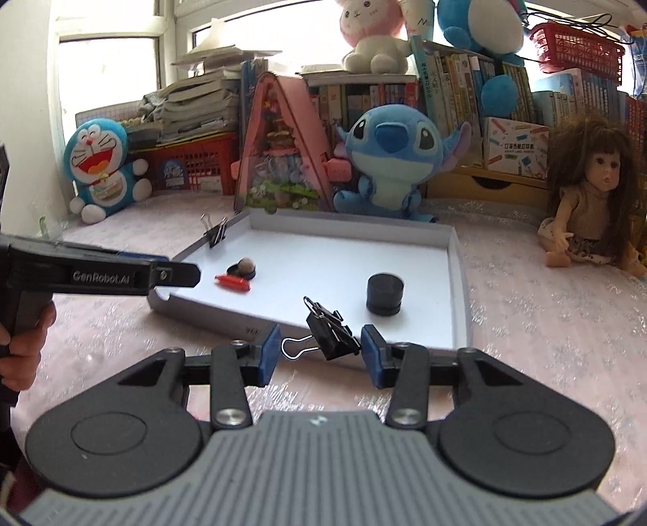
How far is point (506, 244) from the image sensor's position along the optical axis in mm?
386

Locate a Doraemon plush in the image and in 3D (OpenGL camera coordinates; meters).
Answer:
[100,170], at (-0.508, 0.202, -0.543)

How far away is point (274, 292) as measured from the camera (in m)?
0.311

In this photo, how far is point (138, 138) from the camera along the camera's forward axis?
60.6 cm

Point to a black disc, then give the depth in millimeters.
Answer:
(250, 275), 330 millimeters

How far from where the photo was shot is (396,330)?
0.828ft

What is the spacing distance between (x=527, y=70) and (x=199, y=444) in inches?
26.24

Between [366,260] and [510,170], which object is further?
[510,170]

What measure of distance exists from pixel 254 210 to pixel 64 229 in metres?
0.508

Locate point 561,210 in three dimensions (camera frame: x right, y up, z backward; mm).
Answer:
(370, 72, -348)

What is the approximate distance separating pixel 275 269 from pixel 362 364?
0.570 feet

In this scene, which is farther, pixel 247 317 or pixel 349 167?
pixel 349 167

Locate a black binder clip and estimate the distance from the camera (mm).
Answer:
[329,330], 137 mm

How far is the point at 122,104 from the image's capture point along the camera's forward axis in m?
0.635

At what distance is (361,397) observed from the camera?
0.195 metres

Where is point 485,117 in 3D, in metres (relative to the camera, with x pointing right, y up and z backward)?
(0.302, 0.255, -0.445)

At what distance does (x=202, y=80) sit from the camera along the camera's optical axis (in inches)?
20.16

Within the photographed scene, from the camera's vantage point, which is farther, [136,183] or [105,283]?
[136,183]

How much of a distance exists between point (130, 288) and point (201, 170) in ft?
1.813

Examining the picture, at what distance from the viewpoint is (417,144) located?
38.5 centimetres
